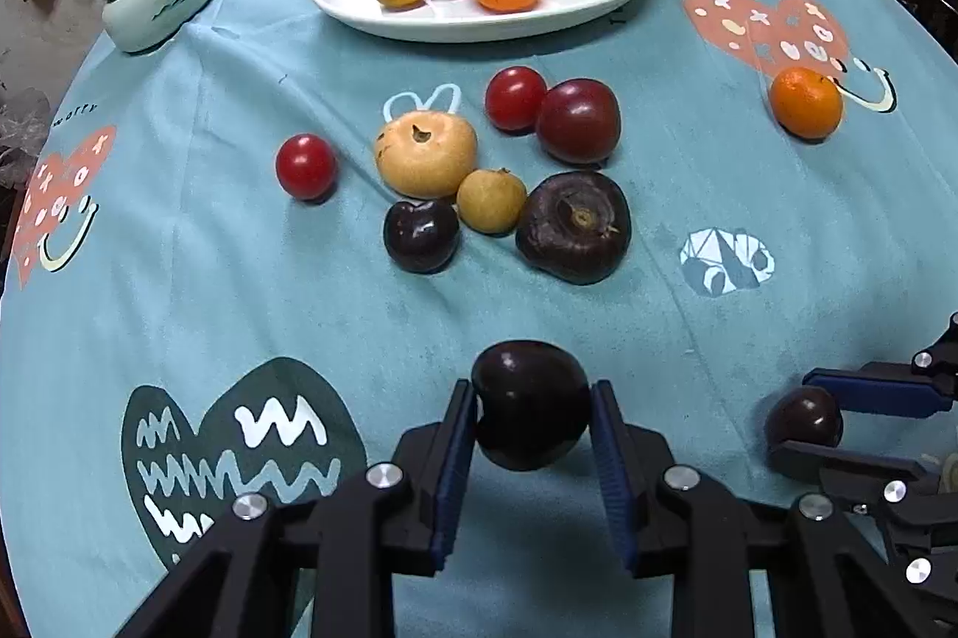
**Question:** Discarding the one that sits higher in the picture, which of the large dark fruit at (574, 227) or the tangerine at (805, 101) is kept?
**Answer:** the large dark fruit

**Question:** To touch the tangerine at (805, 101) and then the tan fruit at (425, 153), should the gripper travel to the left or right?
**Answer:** left

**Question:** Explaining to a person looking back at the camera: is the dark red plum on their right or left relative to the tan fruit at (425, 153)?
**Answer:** left

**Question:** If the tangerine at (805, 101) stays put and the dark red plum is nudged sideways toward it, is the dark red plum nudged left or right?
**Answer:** right

